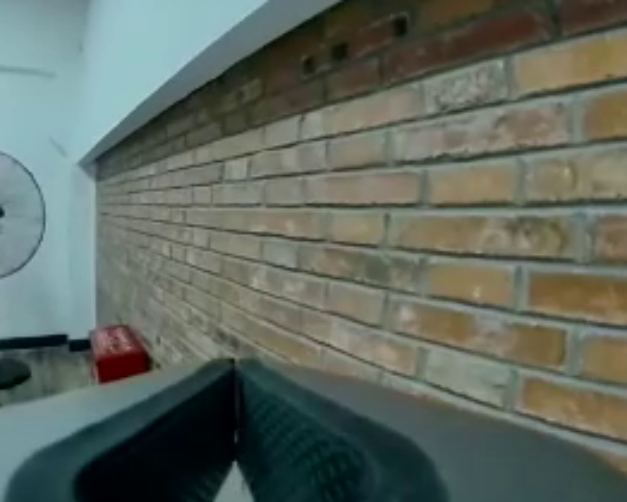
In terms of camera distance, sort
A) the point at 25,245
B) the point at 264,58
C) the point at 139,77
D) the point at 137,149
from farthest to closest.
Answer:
the point at 25,245, the point at 137,149, the point at 139,77, the point at 264,58

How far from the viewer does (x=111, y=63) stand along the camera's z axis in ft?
4.102

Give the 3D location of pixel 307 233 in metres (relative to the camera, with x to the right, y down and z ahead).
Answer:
(-0.010, -0.030, 0.629)

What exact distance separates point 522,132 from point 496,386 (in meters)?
0.281

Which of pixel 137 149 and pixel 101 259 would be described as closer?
pixel 137 149

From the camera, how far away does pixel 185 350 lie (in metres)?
1.048

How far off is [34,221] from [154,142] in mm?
1261

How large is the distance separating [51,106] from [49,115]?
0.245ft

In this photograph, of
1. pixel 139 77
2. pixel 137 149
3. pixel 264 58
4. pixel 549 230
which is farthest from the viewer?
pixel 137 149

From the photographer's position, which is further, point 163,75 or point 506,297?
point 163,75

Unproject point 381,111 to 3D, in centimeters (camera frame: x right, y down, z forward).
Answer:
(10.3, -19.6, 49.3)

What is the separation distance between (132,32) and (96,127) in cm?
65.9

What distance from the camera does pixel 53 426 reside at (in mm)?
67

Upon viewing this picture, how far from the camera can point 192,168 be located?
96.7 centimetres

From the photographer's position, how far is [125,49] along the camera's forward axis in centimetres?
106.3

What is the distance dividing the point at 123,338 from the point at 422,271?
131.9cm

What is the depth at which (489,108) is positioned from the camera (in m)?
0.384

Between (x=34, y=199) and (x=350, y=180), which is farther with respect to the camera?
(x=34, y=199)

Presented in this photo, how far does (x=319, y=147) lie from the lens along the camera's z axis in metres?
0.593

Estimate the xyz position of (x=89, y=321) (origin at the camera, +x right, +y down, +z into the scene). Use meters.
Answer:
(-1.570, 0.572, 2.325)

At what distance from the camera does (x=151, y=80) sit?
2.715 feet

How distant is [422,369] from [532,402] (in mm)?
143

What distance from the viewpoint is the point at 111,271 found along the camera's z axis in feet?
5.930
